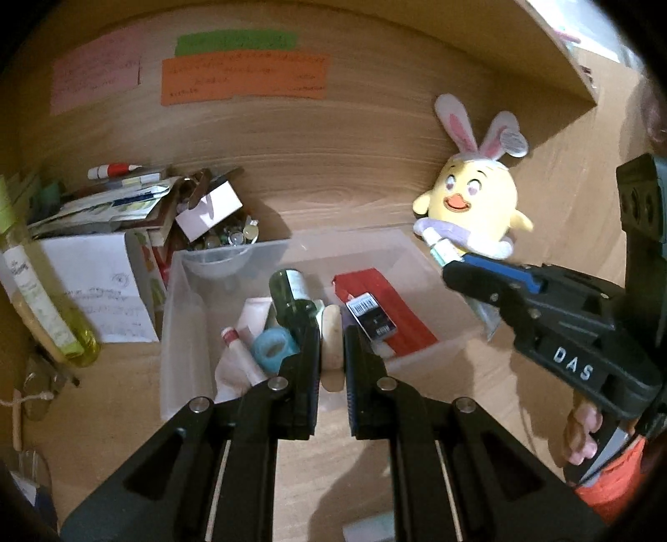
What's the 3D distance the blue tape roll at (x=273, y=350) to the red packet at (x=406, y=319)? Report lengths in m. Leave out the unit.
0.135

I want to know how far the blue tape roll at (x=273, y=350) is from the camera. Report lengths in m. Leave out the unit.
0.212

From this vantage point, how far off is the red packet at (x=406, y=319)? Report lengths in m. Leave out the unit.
0.254

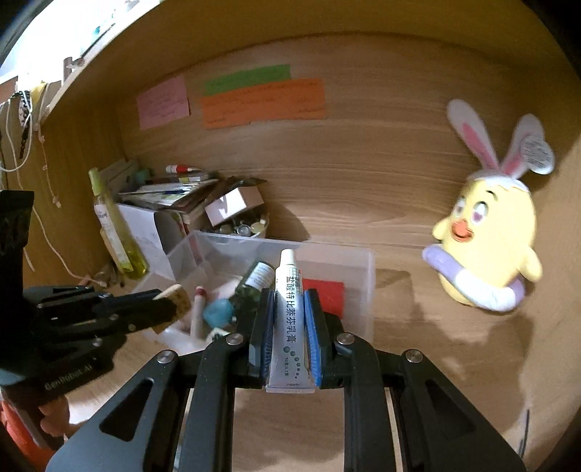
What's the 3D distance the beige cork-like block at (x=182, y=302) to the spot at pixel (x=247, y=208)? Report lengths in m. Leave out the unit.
0.209

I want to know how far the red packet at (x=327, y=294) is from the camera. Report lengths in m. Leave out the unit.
0.259

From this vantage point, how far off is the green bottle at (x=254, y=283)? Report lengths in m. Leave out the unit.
0.265

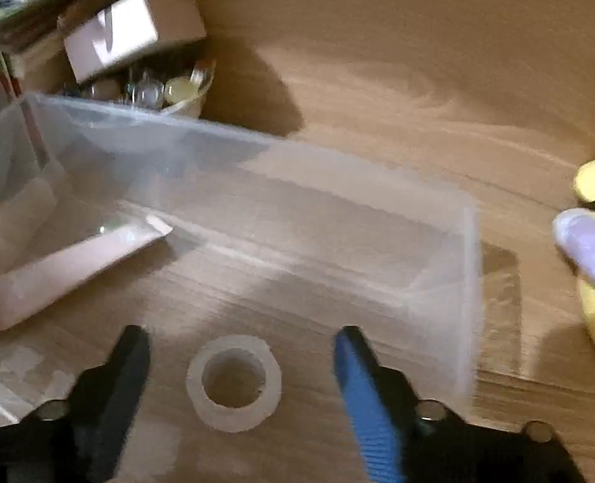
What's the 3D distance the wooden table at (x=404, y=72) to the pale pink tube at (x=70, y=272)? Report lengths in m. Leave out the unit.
0.244

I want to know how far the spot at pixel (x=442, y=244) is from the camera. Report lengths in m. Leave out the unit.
0.177

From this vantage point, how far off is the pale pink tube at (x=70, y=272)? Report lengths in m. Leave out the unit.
0.184

